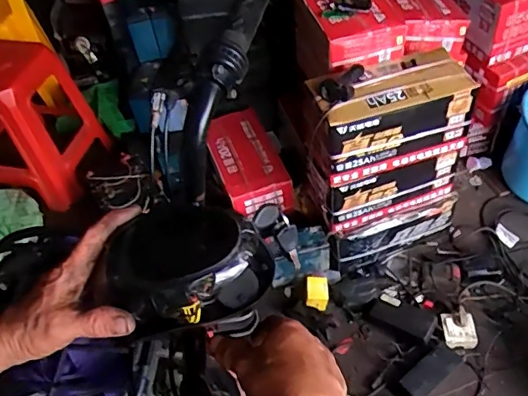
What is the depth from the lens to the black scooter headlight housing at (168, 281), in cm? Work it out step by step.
Edges: (91, 275), (274, 275)
Real size across the view ≈ 15.5 cm
Size in pixels = 274 - 91 = 183 px
Focal length ≈ 520 px
Distance = focal length · real size / size in pixels = 520 · 15.5 / 183 = 44.0 cm
